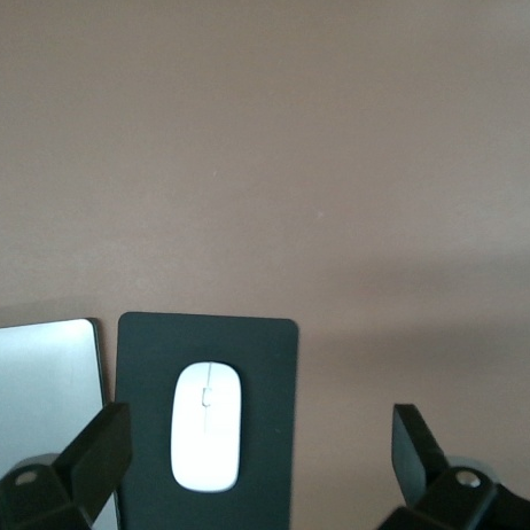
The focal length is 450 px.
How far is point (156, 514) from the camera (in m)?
0.400
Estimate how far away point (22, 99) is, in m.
0.403
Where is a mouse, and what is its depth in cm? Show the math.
Pixel: (207, 425)
Opposite edges: (204, 491), (208, 361)
Apparent size = sqrt((208 - 204)^2 + (491 - 361)^2) = 130 px
Actual size ≈ 11.3 cm
Distance from the camera = focal length * actual size / apparent size = 450 * 11.3 / 130 = 39.1 cm
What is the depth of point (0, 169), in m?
0.402
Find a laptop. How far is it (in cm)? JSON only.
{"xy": [5, 375], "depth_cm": 38.7}
